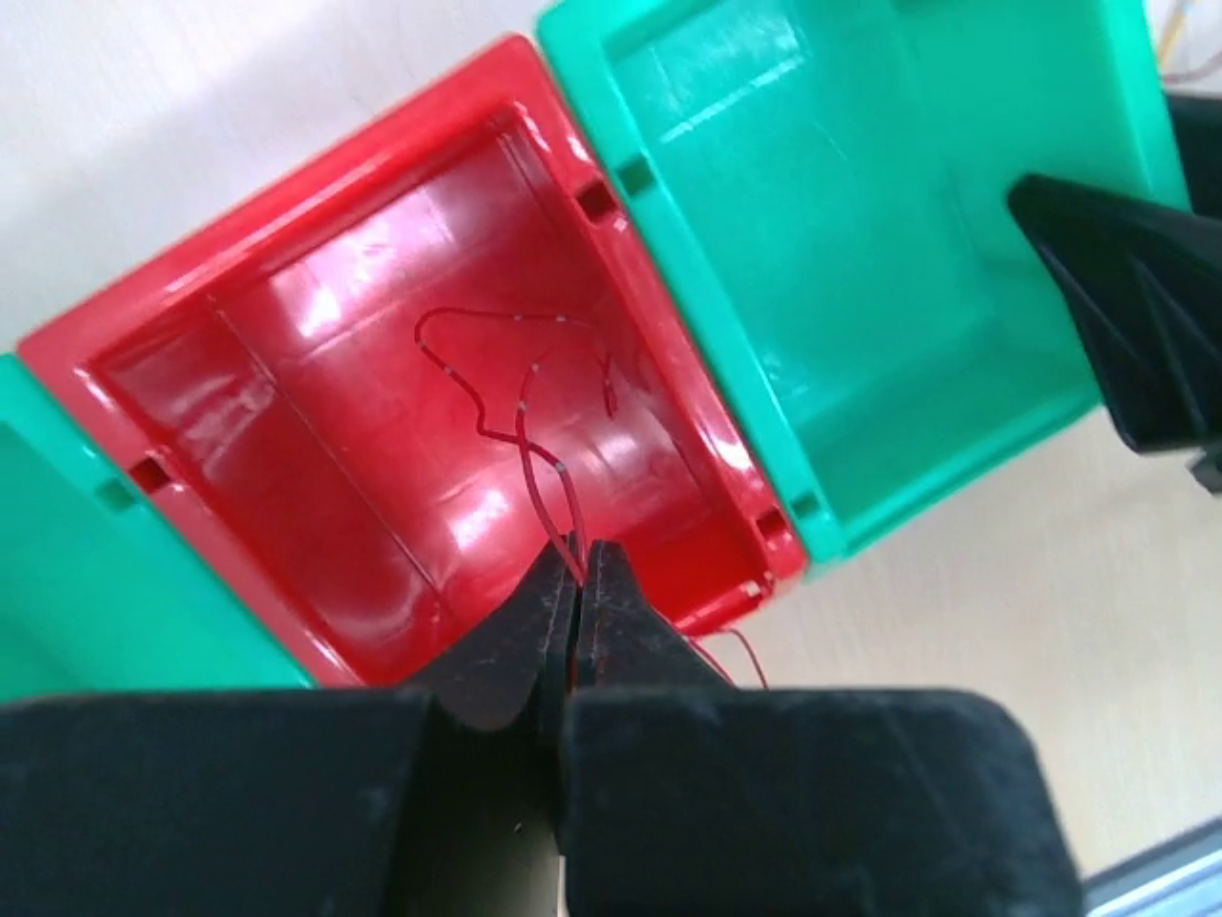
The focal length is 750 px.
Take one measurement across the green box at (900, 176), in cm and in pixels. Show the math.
Real span ≈ 12.2 cm
Edge pixels: (676, 295), (1149, 45)
Span in pixels = √((1149 − 676)² + (295 − 45)²) = 535 px
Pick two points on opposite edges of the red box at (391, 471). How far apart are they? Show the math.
Real span ≈ 12.0 cm
Edge pixels: (223, 576), (669, 298)
Span in pixels = √((669 − 223)² + (576 − 298)²) = 526 px
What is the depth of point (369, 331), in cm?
23.0
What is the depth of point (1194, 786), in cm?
37.4
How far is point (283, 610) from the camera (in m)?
0.177
